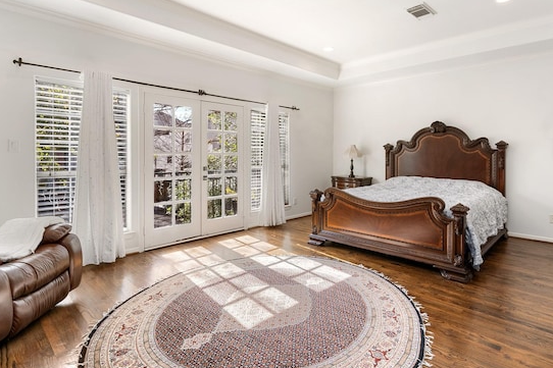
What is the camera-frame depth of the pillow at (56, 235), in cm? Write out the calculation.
Opposite edges: (42, 236), (71, 230)
Real size across the view ≈ 23.1 cm
Apparent size = √((71 - 42)² + (236 - 230)²) = 30 px
Focal length ≈ 310 px
Distance from the camera = focal length × real size / apparent size = 310 × 23.1 / 30 = 238.7 cm
